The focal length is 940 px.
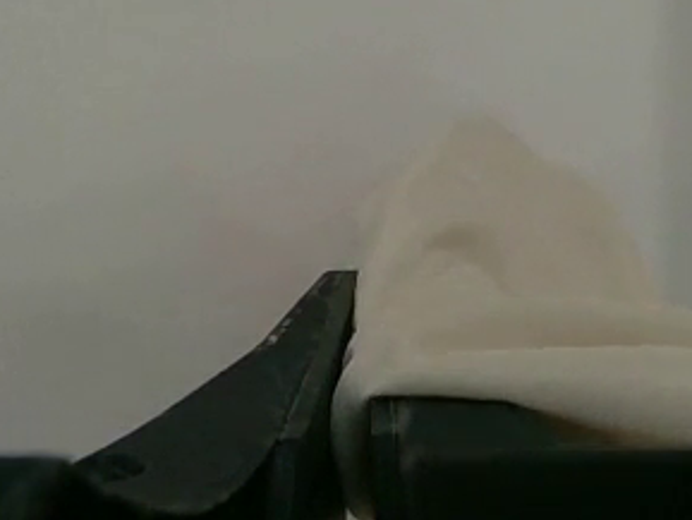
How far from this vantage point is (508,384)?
95 millimetres

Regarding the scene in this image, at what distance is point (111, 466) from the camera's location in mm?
78

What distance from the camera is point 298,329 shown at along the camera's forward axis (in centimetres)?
11.6

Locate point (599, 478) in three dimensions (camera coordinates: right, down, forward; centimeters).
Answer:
(0.9, 0.8, 3.3)

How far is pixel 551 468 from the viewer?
0.111 feet

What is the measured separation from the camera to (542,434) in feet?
0.27

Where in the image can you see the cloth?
(551,298)

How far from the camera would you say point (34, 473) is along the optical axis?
0.04 metres

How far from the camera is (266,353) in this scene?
108mm

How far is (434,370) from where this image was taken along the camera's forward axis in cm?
10.0
